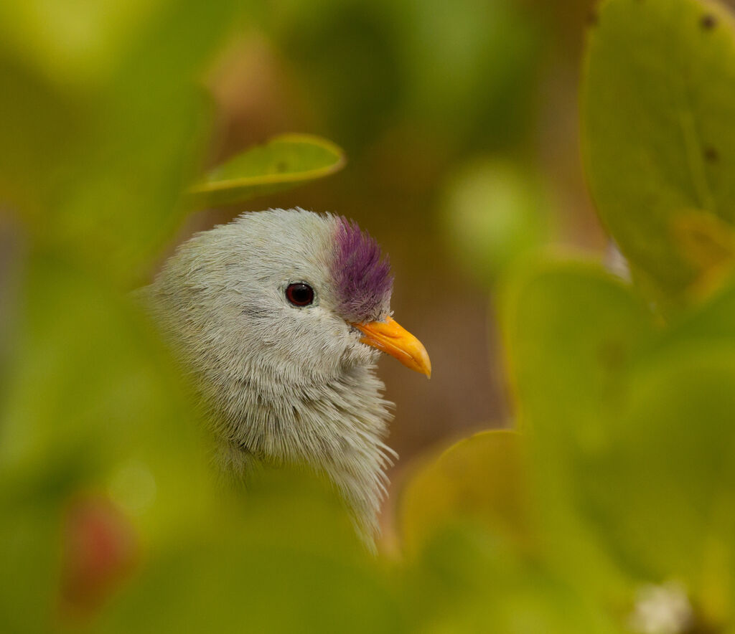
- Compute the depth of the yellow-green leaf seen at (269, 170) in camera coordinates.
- Close to 8.8 inches.
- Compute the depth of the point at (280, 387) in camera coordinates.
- Close to 11.7 inches.
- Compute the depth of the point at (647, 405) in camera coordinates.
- Close to 6.6 inches.
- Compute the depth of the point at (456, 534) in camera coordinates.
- Close to 6.4 inches.
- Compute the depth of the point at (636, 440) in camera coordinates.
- Close to 6.6 inches.
